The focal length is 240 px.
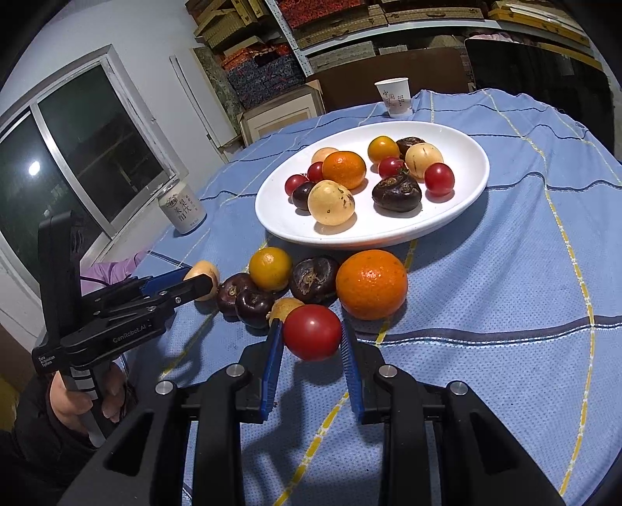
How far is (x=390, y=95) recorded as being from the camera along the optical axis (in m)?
0.377

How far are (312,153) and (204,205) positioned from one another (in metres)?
0.268

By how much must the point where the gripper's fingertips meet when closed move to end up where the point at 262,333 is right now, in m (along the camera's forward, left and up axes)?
(0.051, 0.040, -0.017)

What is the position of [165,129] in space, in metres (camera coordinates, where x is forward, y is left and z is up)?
(1.077, 0.892, 0.822)

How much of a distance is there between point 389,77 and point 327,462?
143.1 cm

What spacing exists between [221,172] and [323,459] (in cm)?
61.4

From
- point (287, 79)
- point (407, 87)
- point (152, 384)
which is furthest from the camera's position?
point (287, 79)

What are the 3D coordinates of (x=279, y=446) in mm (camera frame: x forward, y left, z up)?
(111, 20, -107)

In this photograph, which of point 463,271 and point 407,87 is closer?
point 463,271

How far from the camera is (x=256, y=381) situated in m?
0.074

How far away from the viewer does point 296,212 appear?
259 millimetres

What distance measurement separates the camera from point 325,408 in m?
0.121

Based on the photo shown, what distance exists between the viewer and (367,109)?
515mm

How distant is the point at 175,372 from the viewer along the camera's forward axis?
0.595 ft

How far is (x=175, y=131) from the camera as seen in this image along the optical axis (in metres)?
1.135

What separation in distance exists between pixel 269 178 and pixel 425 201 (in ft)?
0.627

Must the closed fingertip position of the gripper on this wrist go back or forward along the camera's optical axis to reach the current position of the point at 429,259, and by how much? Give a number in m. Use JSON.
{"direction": "forward", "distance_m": 0.036}

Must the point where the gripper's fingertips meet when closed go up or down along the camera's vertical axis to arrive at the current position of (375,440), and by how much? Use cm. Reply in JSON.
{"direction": "down", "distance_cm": 5.5}

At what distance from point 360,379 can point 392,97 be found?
19.92 inches

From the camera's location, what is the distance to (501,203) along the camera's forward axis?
161mm

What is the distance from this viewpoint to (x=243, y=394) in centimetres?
6.9

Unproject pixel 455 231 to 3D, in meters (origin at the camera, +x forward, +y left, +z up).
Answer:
(0.170, -0.117, 0.028)

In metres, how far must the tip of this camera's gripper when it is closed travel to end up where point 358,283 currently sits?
0.036

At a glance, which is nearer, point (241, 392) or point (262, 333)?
point (241, 392)

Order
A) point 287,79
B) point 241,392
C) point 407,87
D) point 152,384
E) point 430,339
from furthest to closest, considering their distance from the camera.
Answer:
point 287,79, point 407,87, point 152,384, point 430,339, point 241,392

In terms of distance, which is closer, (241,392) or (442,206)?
(241,392)

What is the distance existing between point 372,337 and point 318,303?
46 millimetres
